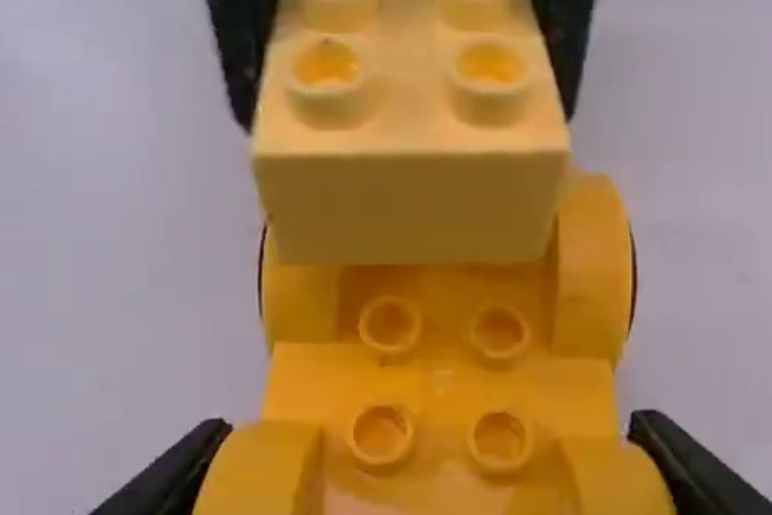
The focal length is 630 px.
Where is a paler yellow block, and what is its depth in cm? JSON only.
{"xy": [409, 135], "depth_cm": 6.3}
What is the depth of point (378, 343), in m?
0.09
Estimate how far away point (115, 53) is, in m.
0.17
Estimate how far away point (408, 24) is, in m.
0.07
